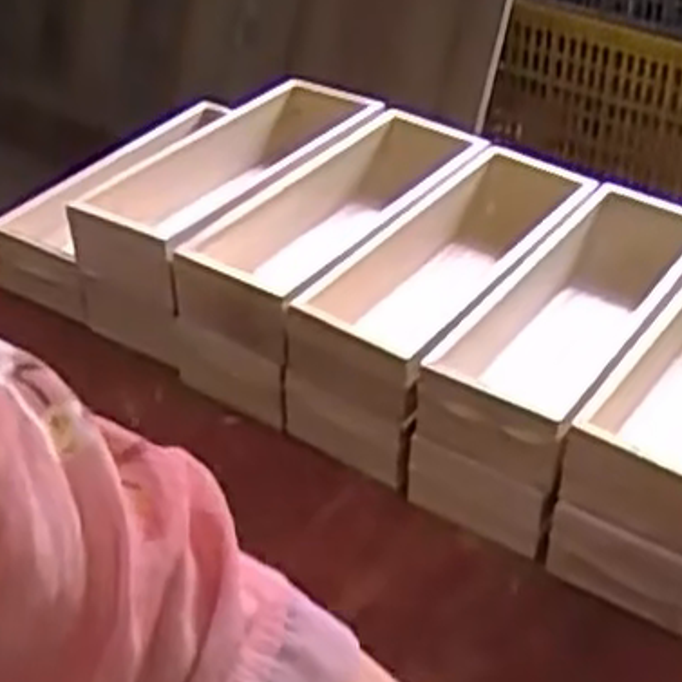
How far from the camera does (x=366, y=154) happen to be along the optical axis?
41.85 inches

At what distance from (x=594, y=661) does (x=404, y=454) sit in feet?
0.630

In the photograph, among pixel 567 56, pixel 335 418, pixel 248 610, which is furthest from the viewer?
pixel 567 56

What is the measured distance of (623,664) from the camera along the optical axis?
793 mm

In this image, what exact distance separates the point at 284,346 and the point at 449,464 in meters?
0.147

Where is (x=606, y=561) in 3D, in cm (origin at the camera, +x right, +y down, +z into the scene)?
(17.4, 14.4, 80.5)

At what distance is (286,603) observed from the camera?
31.3 centimetres

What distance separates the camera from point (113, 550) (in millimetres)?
264

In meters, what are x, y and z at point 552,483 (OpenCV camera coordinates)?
(0.137, 0.092, 0.796)

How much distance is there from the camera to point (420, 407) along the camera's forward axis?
0.845 meters

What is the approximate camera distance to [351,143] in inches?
42.48

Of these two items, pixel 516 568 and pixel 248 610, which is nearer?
pixel 248 610

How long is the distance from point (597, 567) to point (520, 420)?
0.113 meters

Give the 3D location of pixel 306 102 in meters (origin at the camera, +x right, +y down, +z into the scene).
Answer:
(-0.032, -0.226, 1.171)

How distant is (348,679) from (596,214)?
2.413ft

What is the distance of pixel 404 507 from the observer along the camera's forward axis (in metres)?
0.896

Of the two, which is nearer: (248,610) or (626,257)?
(248,610)

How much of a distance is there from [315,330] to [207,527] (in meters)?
0.559

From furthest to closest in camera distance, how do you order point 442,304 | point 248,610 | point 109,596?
point 442,304 → point 248,610 → point 109,596

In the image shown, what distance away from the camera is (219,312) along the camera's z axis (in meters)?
0.919

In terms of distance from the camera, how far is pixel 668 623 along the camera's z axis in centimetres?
80.0

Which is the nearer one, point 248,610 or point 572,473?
point 248,610

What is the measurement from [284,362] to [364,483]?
0.107 metres
